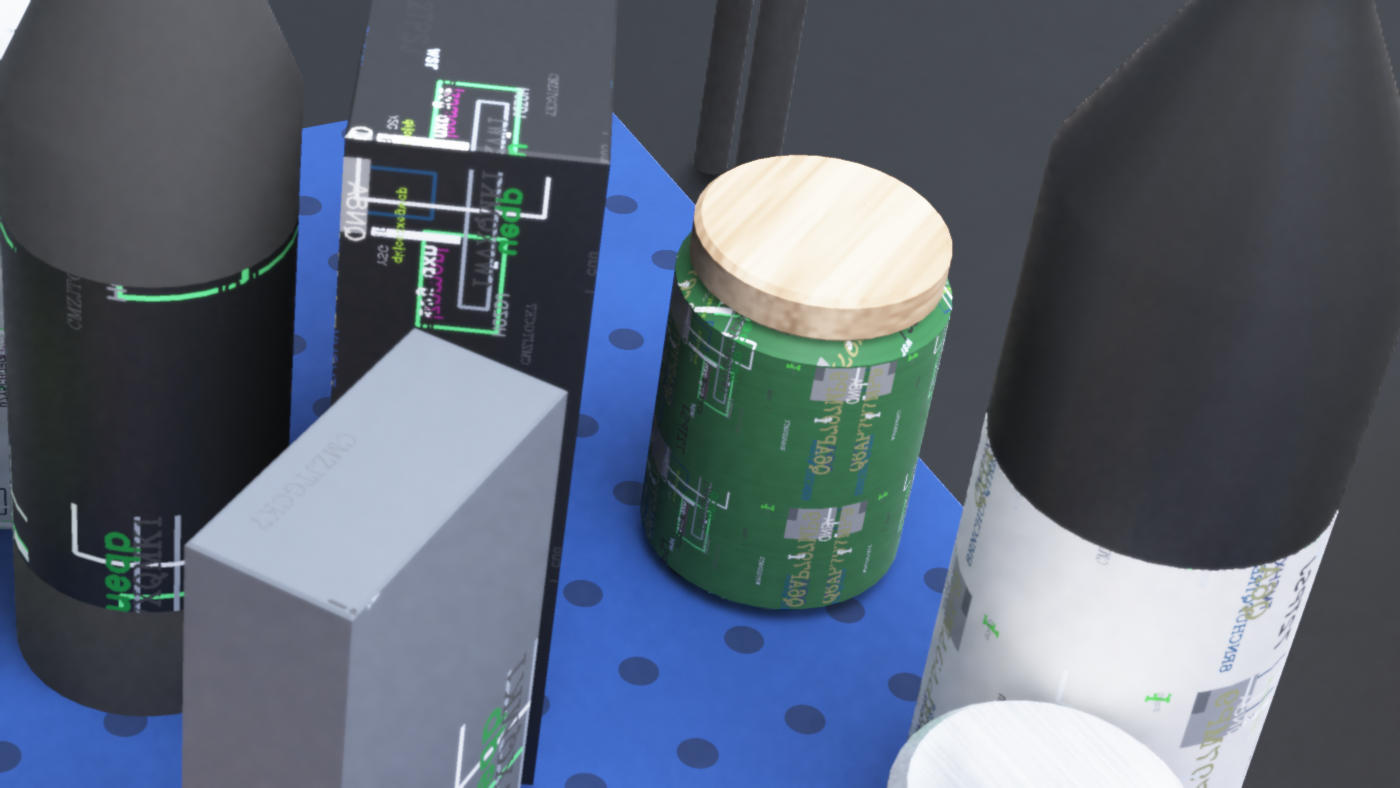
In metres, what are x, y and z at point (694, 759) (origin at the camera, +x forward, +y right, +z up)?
(0.790, -0.002, -0.105)

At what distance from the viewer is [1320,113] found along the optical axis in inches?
23.12

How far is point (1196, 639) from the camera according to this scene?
65.5cm

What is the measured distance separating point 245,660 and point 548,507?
91 millimetres

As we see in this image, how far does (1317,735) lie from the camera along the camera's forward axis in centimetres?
175.7

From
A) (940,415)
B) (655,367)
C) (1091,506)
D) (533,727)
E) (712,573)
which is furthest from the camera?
(940,415)

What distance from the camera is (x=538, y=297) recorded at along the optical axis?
0.67 metres

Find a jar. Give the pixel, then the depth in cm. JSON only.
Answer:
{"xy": [795, 381], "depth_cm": 78.2}

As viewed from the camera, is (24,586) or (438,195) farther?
(24,586)

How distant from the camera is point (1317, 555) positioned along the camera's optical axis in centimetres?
66.4

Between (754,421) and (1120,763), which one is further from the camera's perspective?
(754,421)

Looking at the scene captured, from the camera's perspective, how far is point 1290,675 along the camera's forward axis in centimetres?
179.8

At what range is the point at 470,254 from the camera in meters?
0.66

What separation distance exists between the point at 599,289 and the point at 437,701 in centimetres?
36.0

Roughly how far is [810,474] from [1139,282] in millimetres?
216

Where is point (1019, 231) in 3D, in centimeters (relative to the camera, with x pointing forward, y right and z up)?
(216.7, 25.1, 12.8)

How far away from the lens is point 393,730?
60.0 cm

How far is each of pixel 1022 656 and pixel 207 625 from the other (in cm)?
20.7
